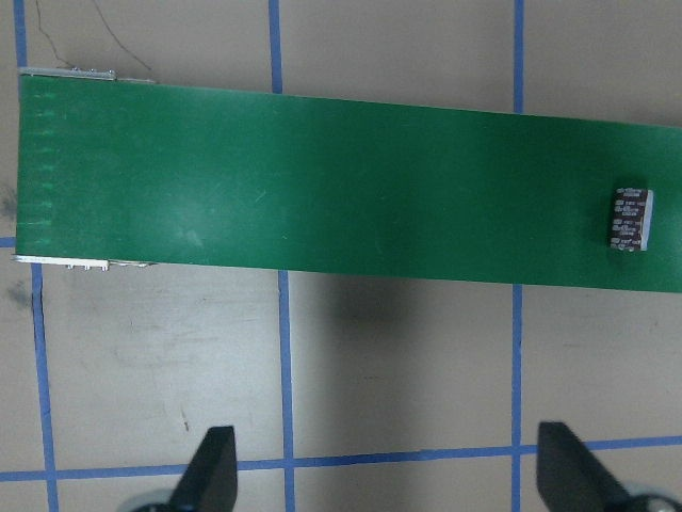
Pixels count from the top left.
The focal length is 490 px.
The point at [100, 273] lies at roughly 49 centimeters from the camera.
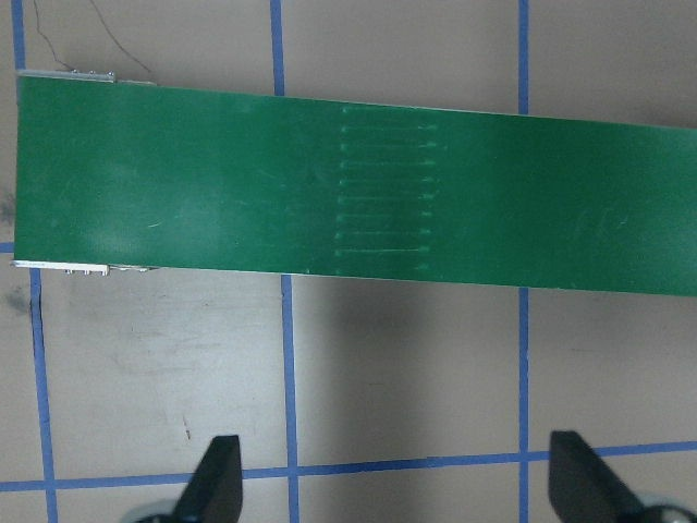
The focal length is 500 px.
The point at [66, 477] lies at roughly 50 centimeters from the camera.
